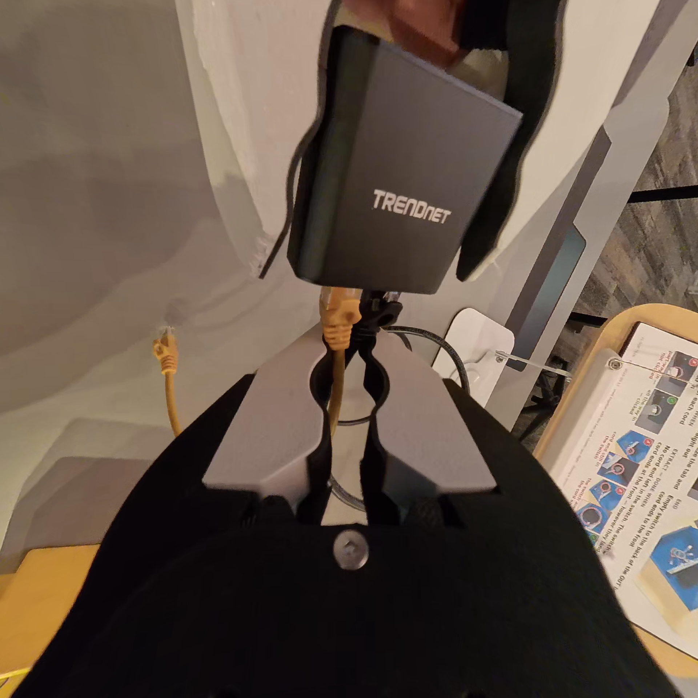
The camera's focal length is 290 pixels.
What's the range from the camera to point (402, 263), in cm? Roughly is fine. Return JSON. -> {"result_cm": 9}
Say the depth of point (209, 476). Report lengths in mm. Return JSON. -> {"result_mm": 65}
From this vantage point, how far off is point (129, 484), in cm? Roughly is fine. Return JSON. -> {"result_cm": 27}
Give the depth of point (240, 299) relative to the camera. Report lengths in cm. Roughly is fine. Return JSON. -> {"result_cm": 27}
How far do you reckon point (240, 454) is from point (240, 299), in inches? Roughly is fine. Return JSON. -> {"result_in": 9}
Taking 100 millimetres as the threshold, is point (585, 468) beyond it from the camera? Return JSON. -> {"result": true}
